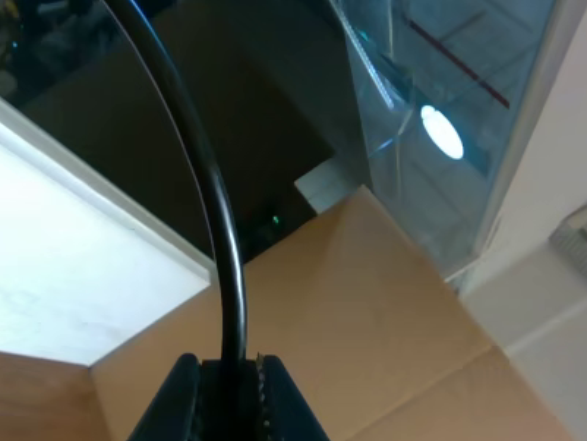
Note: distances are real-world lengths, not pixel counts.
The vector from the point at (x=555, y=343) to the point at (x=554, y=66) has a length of 209.3 centimetres.
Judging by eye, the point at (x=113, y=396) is 104.7 centimetres from the camera.
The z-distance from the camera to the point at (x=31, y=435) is 77.7 centimetres.
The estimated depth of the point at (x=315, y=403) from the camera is 95.1 centimetres.
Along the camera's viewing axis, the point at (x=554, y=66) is 114.6 centimetres out.
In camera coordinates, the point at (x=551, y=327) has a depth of 281.0 centimetres.
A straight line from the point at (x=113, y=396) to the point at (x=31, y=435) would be 27.4 centimetres long.
